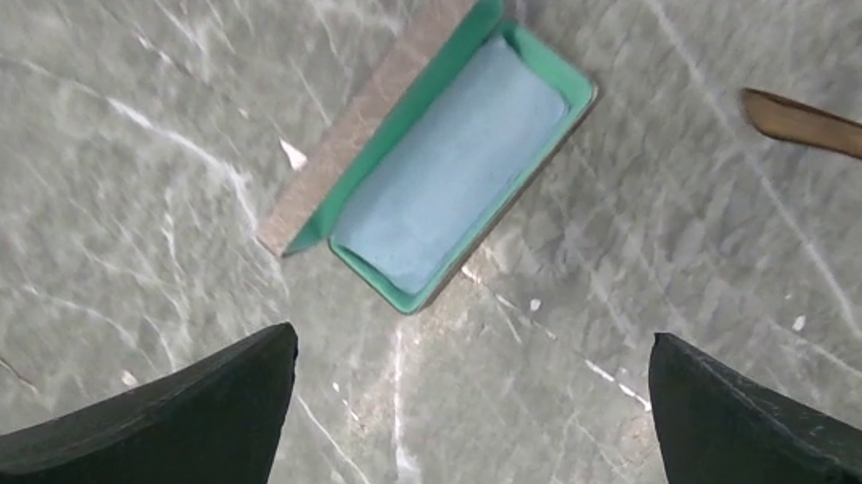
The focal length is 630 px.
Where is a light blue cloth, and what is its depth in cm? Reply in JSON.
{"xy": [410, 215], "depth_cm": 34.7}
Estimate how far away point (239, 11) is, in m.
0.360
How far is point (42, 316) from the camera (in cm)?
39.1
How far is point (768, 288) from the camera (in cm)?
33.5
